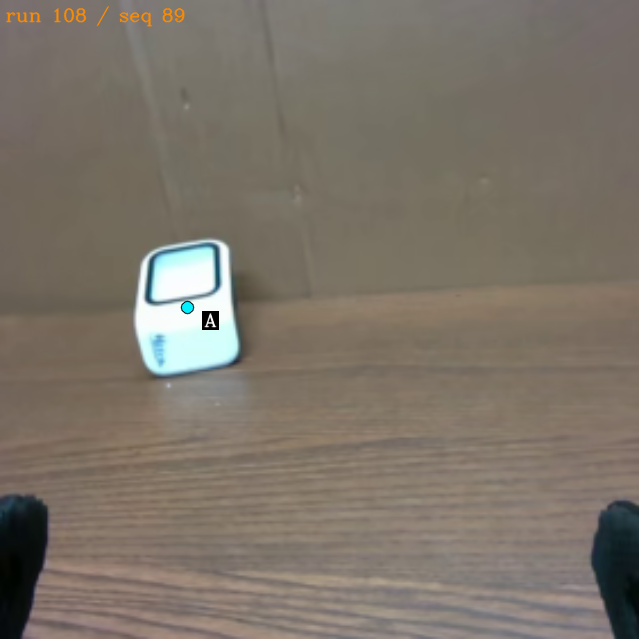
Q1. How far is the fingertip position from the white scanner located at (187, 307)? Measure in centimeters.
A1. Around 43.0 cm.

